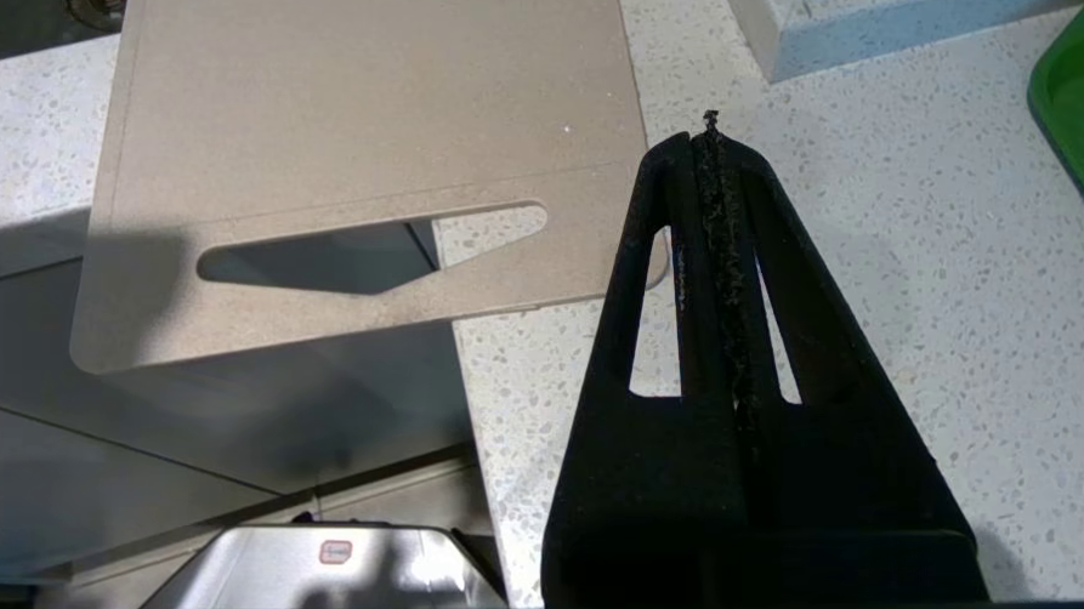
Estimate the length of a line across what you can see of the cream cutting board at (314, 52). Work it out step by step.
Real size ≈ 24.7 cm
Endpoints: (114, 81), (620, 10)
Apparent size = √((620 − 114)² + (81 − 10)²) = 511 px
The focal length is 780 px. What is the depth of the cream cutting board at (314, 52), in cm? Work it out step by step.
Depth = focal length × real size ÷ apparent size = 780 × 24.7 ÷ 511 = 37.7 cm
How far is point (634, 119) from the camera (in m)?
0.355
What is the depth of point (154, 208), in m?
0.343
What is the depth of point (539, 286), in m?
0.321
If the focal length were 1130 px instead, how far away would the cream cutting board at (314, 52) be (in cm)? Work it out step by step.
Depth = focal length × real size ÷ apparent size = 1130 × 24.7 ÷ 511 = 54.6 cm
